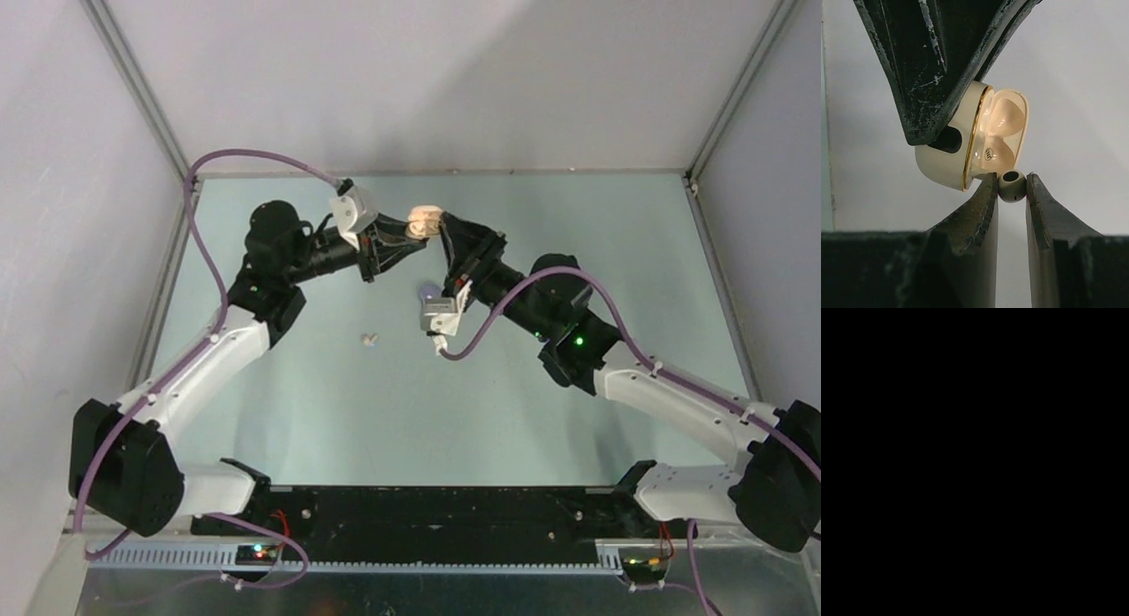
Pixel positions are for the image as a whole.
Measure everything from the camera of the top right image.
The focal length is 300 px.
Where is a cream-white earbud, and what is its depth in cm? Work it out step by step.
Pixel: (1011, 186)
Endpoints: (1012, 170), (1012, 202)
Span in pixels = 202 - 170 = 32 px
Real span ~ 1.6 cm
Depth = focal length * real span / span in pixels = 300 * 1.6 / 32 = 15.0 cm
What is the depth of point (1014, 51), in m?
0.620
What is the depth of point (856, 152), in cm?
60.7
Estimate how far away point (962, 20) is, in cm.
11.4
